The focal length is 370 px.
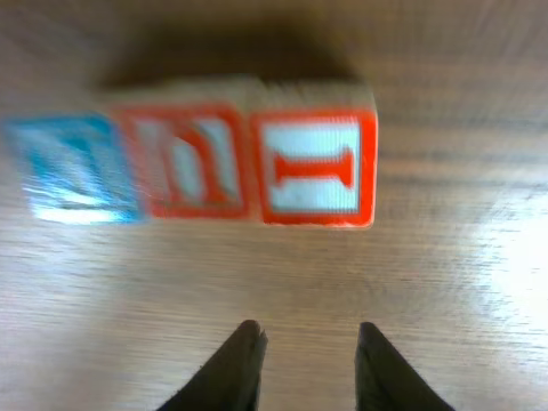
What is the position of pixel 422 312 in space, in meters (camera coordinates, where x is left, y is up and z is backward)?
(-0.058, -0.042, -0.140)

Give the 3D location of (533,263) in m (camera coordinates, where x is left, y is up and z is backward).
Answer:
(-0.091, -0.020, -0.122)

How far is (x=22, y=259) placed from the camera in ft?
0.544

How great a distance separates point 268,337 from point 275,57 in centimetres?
11.3

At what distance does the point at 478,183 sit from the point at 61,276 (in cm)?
17.0

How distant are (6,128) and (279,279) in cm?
11.1

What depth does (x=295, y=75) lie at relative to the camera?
0.110 metres

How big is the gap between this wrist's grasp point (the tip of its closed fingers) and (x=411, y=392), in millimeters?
39

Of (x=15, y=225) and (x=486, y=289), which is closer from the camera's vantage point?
(x=486, y=289)

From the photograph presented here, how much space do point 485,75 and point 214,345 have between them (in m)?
0.149

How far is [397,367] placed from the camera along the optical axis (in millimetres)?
67

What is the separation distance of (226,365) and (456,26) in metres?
0.101

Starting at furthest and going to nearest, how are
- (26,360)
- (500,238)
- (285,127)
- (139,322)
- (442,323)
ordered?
(26,360) → (139,322) → (442,323) → (500,238) → (285,127)

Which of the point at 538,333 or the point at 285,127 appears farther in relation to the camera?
the point at 538,333

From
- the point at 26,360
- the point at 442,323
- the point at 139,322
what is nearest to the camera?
the point at 442,323

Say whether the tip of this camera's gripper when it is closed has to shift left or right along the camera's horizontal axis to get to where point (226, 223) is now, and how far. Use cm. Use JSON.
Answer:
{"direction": "left", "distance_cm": 2.5}

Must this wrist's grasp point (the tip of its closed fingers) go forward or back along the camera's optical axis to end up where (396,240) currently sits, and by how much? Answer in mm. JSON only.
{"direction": "forward", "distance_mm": 34}

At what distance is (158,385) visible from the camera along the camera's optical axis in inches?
7.48

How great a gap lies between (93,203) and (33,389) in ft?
0.542

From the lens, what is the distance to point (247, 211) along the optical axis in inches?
3.84

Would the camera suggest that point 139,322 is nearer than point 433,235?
No

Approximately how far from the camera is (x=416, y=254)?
12.9 centimetres

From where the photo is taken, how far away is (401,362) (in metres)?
0.069

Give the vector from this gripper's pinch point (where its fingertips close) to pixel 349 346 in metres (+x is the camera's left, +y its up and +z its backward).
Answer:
(-0.024, -0.026, -0.061)

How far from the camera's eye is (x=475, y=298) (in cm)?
13.3

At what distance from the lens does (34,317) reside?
0.182 m

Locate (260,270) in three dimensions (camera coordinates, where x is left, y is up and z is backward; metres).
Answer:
(0.005, -0.025, -0.145)
